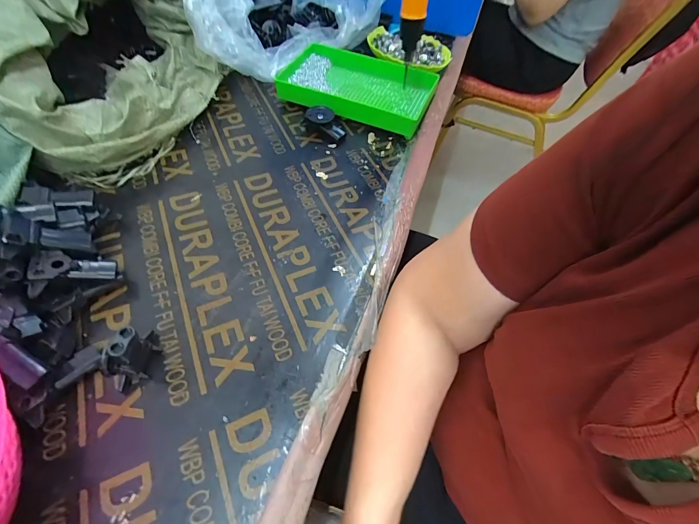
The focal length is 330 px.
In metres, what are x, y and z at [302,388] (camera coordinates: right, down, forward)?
(-0.044, 0.120, 0.313)

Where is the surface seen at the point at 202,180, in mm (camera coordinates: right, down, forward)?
(-201, -111, 453)

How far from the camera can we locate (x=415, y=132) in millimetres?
529

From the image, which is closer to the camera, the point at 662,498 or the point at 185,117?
the point at 662,498

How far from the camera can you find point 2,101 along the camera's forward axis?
33.4 centimetres

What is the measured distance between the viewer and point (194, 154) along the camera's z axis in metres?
0.484

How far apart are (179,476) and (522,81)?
4.412ft

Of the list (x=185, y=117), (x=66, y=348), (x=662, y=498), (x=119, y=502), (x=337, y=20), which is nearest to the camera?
(x=662, y=498)

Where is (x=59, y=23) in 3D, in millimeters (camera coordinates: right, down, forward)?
(-404, -332, 459)

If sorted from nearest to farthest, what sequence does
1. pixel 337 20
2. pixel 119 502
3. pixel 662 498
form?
pixel 662 498, pixel 119 502, pixel 337 20

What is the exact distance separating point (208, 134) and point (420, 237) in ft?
1.274

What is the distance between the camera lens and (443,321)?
31.0cm

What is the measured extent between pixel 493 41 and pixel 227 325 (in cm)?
113.9

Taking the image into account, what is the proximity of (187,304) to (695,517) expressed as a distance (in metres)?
0.390

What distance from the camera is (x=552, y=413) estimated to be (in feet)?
0.683

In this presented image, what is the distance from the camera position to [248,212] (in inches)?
16.83

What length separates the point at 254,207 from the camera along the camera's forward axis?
1.426 feet

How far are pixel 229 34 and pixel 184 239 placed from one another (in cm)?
34.8

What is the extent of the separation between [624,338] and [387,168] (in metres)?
0.376

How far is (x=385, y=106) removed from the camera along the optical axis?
56.9 cm

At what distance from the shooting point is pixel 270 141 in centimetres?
51.1

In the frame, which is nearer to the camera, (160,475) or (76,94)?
(160,475)
